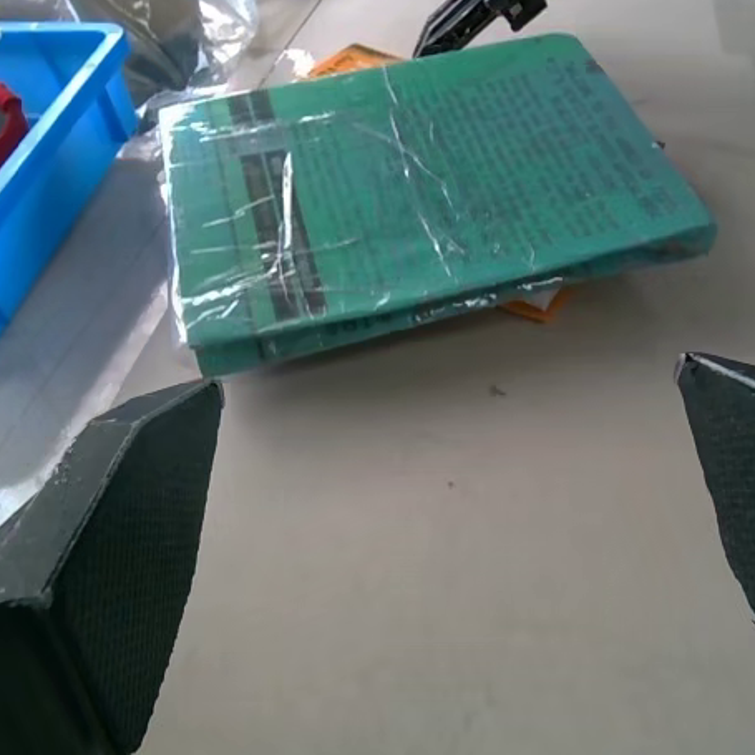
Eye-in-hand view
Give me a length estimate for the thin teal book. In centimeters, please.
23 centimetres
